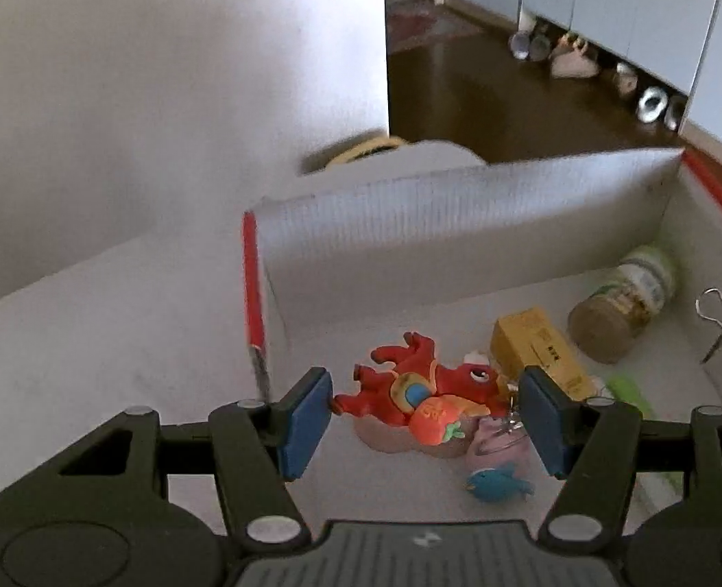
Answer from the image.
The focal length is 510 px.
Operator: Please tell me the depth of the spot at (454, 116) as seen from the camera.
Robot: 1.85 m from the camera.
Operator: For the spot at (653, 214) and the spot at (683, 140), which is farther from the camera?
Robot: the spot at (683, 140)
Operator: does the camera sit more than 3.9 m from the spot at (587, 147)
Write 1 for yes and 0 for no.
Robot: 0
